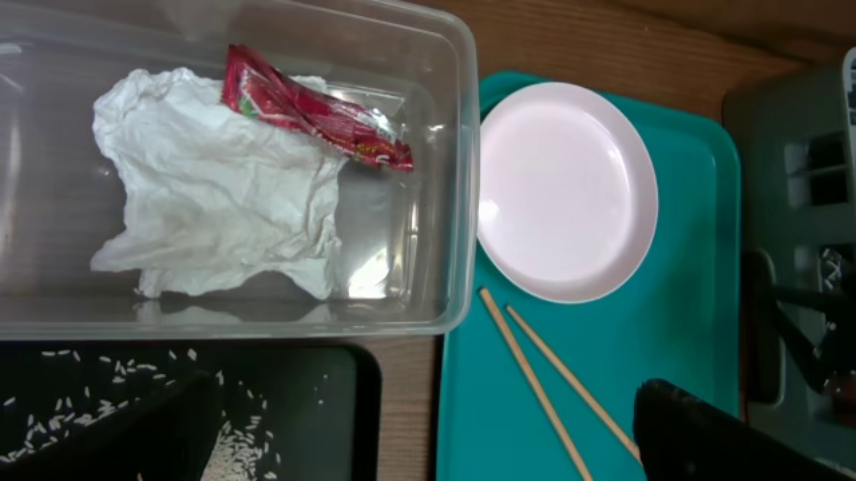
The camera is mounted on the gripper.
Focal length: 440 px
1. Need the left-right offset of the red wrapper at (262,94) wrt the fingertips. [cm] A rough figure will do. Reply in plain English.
The side offset from the fingertips to the red wrapper at (262,94) works out to 11 centimetres left.
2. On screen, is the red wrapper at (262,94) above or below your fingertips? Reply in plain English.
The red wrapper at (262,94) appears above the fingertips in the photo.
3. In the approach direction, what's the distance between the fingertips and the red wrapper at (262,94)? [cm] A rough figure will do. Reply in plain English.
The approach-axis offset between the TCP and the red wrapper at (262,94) is 22 centimetres.
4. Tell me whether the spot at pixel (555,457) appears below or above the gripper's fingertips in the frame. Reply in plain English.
In the frame, the spot at pixel (555,457) is below the gripper's fingertips.
